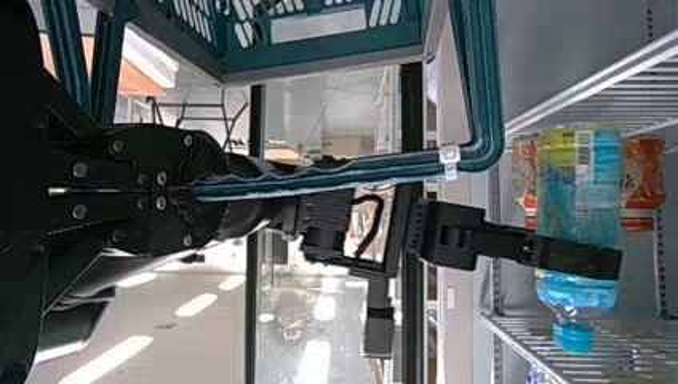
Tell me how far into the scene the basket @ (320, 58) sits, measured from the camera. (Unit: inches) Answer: 15.0 inches
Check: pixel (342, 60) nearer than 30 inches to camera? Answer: yes
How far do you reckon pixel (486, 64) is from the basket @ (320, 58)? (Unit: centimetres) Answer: 24.1 centimetres
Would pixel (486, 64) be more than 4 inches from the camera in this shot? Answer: yes
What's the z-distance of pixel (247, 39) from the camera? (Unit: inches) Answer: 15.5 inches
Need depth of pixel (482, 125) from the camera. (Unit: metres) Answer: 0.176 metres
